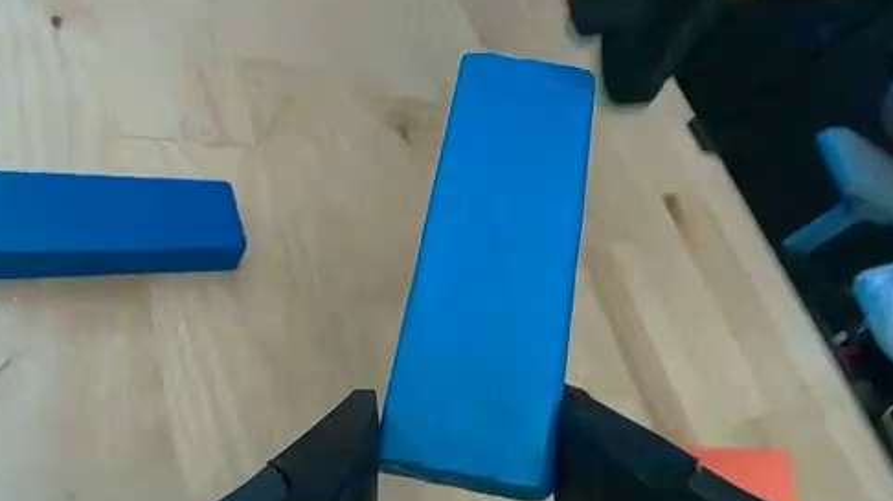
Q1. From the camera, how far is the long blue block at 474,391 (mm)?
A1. Maybe 98 millimeters.

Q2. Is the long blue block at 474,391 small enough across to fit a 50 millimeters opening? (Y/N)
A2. Y.

